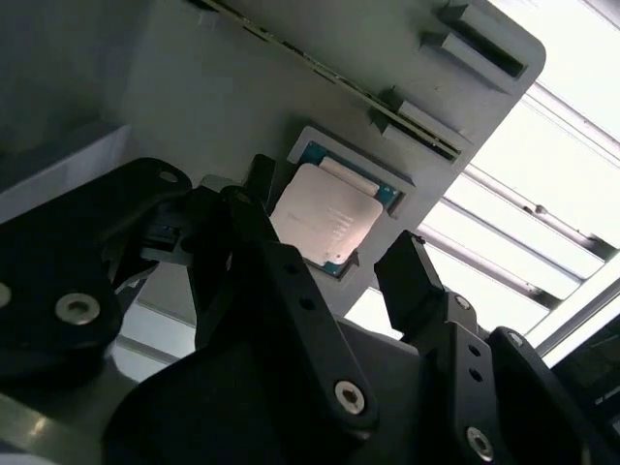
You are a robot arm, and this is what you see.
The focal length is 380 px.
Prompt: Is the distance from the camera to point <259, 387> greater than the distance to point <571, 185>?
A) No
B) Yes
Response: A

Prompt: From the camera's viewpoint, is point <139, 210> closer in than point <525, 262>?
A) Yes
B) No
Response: A

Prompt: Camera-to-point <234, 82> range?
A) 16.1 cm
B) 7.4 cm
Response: A

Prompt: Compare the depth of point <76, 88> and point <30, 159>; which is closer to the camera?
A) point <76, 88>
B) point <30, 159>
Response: B

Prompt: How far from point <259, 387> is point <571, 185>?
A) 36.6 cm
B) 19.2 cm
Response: B

